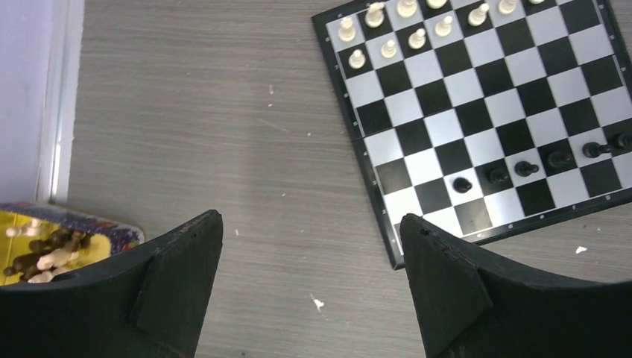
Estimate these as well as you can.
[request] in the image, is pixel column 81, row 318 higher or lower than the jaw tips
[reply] lower
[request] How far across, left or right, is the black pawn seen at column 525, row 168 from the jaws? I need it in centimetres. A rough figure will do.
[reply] right: 21
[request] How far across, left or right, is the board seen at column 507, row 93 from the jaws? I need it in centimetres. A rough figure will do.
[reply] right: 20
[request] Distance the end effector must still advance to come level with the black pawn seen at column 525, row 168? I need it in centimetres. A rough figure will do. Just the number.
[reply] 13
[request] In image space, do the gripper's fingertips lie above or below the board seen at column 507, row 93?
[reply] below
